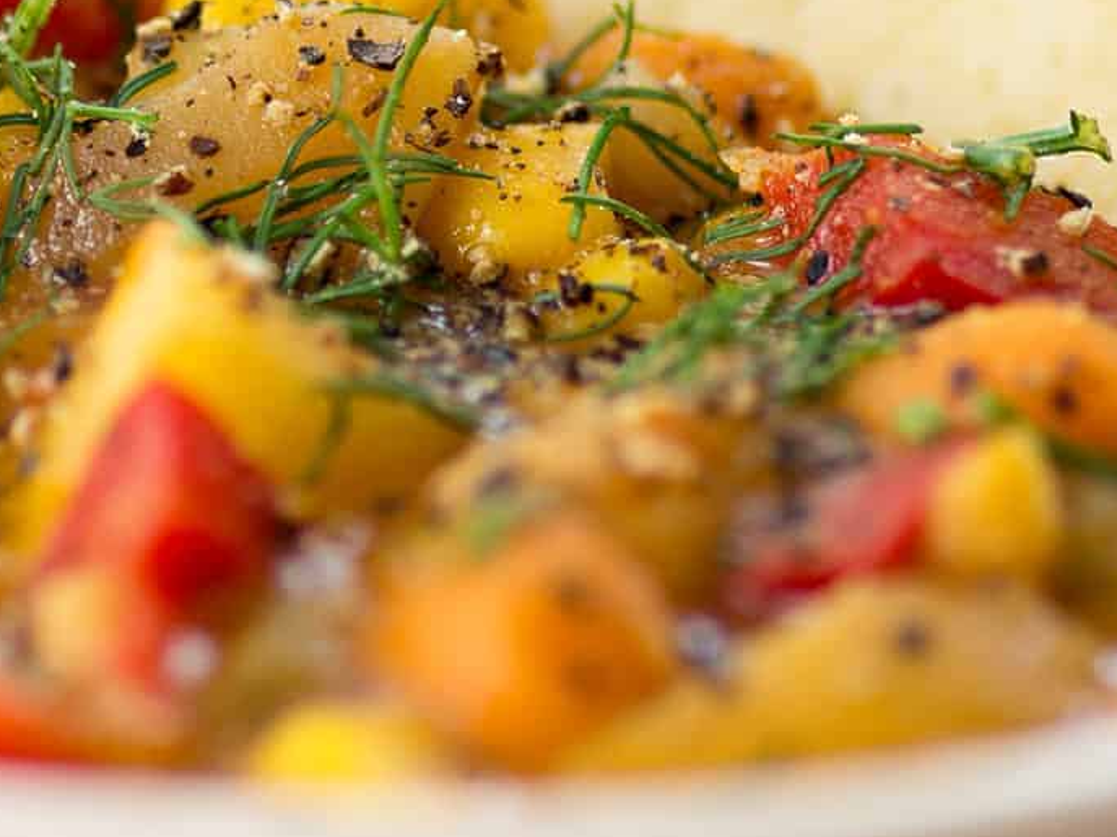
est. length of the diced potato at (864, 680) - 2.0 cm.
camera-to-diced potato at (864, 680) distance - 22.4 cm.
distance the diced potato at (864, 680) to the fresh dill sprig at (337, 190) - 5.3 cm.
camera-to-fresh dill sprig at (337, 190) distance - 27.2 cm.
